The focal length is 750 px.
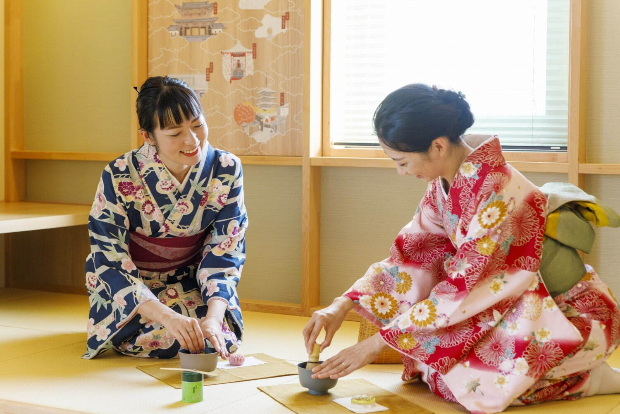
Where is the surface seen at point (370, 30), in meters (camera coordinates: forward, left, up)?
(3.79, -0.30, 0.89)

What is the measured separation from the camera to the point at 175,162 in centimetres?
291

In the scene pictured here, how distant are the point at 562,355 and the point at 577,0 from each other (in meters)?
1.68

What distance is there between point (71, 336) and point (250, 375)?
3.56ft

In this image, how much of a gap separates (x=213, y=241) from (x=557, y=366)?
55.0 inches

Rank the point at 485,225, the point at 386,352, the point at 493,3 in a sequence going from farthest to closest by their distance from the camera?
the point at 493,3 → the point at 386,352 → the point at 485,225

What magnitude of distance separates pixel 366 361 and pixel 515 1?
79.8 inches

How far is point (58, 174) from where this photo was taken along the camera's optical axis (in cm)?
458

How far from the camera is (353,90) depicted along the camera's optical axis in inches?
153

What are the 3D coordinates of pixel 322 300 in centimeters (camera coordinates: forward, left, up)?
(393, -6, -49)

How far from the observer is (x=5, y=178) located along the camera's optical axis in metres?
4.61

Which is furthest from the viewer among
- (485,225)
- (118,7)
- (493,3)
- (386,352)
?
(118,7)

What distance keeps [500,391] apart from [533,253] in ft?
1.35

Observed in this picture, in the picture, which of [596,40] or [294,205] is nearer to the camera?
[596,40]

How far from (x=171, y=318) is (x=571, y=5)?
6.88ft

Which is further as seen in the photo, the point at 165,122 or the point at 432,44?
the point at 432,44

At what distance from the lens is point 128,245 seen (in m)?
2.94

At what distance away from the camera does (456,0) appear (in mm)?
3578

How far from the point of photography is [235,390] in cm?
240

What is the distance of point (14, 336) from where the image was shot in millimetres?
3254

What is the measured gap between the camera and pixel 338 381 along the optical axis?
248 centimetres

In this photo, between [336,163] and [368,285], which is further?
[336,163]

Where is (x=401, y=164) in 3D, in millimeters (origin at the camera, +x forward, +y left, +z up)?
(2312, -280, 129)
